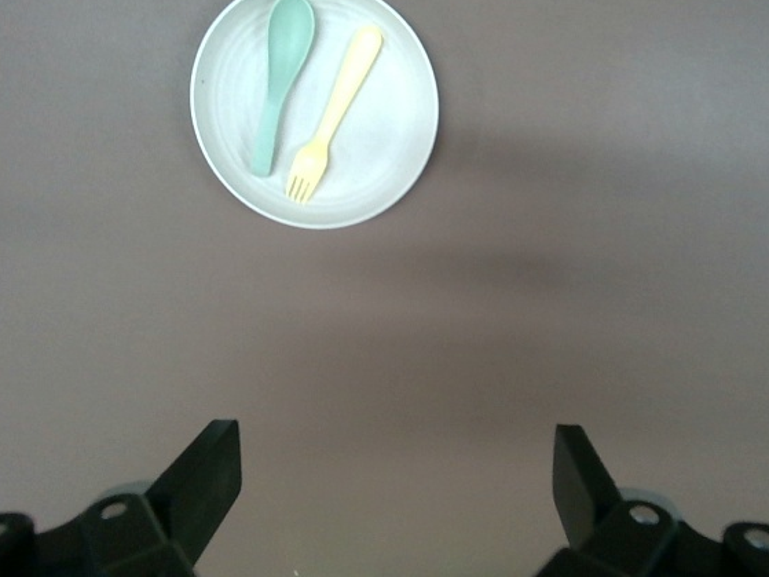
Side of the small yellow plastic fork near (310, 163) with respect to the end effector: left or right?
Left

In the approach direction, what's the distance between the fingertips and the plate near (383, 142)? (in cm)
About 31.8 cm

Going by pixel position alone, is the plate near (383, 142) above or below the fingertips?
Above

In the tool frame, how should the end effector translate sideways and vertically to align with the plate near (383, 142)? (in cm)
3.3 cm to the left, then 13.1 cm up

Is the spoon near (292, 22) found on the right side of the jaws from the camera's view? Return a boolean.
False

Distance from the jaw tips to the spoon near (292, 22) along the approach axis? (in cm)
About 27.9 cm

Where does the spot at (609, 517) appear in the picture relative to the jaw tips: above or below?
Below

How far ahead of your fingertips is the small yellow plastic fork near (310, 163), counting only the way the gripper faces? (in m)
About 0.307 m

